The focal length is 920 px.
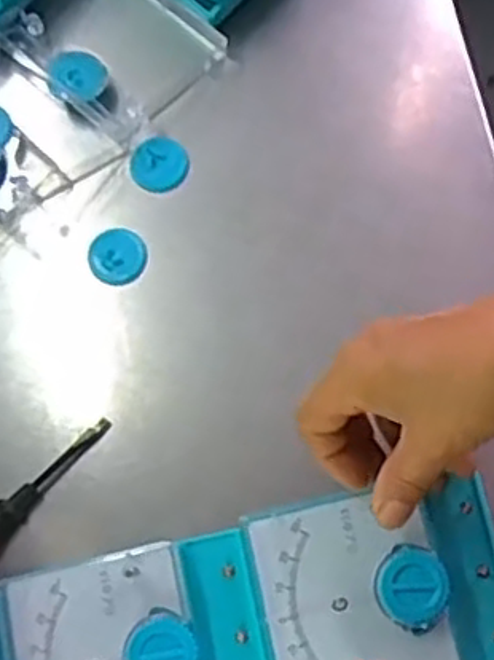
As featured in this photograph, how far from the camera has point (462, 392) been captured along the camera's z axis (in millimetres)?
353

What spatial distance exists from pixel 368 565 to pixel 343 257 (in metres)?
0.170

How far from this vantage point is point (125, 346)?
0.495 metres

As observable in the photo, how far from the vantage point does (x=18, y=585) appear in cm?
42.4

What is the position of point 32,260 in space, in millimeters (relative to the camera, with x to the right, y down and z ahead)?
(-116, -37, 518)

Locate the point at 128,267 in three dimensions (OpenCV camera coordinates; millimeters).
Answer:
(-63, -33, 500)

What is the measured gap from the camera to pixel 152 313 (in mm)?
498

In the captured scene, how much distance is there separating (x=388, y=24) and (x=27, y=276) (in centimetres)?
24.7

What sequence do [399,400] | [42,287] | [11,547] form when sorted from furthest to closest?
[42,287] > [11,547] > [399,400]

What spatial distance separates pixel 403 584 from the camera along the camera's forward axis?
1.303ft

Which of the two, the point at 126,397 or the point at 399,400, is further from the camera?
the point at 126,397

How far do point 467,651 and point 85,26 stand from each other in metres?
0.396

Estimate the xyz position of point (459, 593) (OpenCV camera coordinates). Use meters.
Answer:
(0.098, 0.121, 0.408)

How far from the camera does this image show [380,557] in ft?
1.342

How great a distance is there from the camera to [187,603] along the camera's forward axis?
1.367 feet

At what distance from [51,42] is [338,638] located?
0.362m

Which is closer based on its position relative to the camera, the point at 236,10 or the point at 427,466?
the point at 427,466

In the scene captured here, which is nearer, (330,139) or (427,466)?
(427,466)

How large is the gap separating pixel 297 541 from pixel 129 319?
15.5 cm

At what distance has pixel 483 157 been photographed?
496 mm

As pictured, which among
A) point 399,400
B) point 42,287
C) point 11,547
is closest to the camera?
point 399,400

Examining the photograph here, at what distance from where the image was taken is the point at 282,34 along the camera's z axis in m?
0.533

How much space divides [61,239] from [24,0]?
131 millimetres
